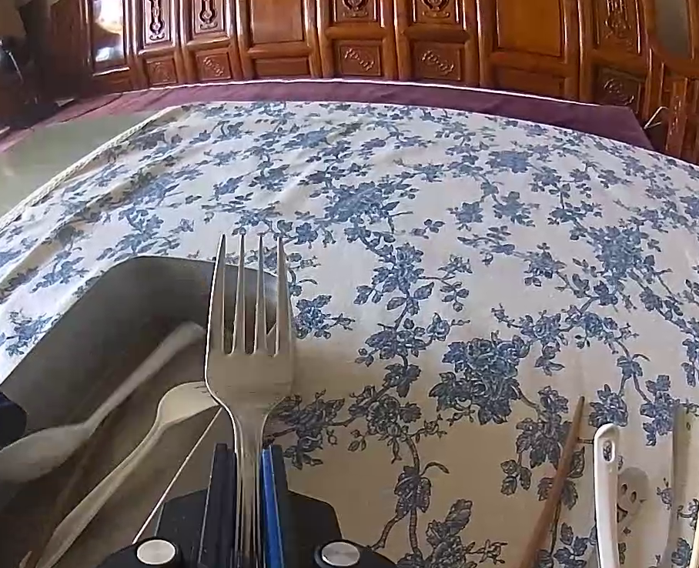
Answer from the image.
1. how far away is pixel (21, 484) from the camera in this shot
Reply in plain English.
Maybe 18.4cm.
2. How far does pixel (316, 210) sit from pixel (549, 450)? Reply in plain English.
roughly 27.5cm
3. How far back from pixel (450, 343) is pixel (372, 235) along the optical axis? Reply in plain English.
Close to 8.7cm.
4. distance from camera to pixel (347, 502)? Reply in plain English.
Its depth is about 20.0cm.
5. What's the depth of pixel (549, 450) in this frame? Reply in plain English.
Around 21.6cm.
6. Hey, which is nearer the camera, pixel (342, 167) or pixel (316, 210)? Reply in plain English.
Should be pixel (316, 210).
